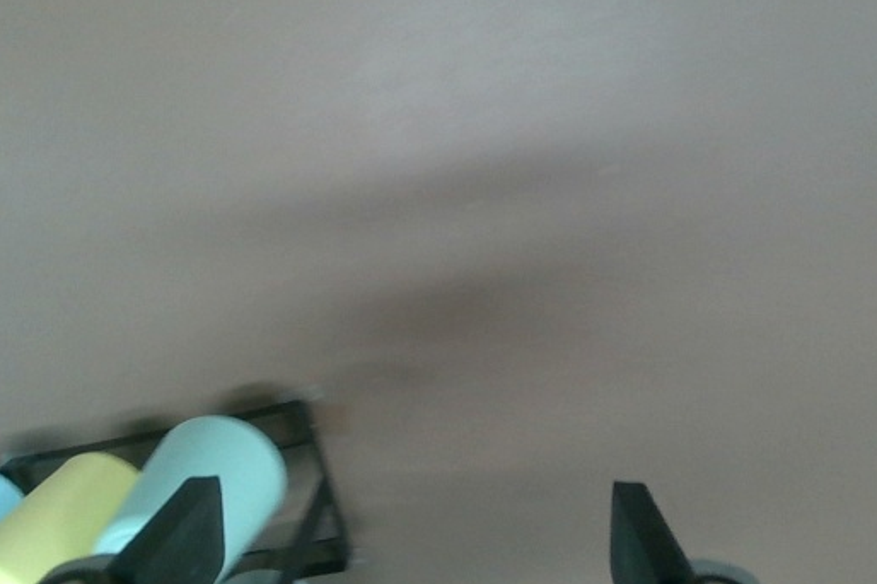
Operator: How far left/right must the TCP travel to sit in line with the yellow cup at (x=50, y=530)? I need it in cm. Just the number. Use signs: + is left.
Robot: +20.1
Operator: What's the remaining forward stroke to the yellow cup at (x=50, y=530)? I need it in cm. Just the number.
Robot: 16.3
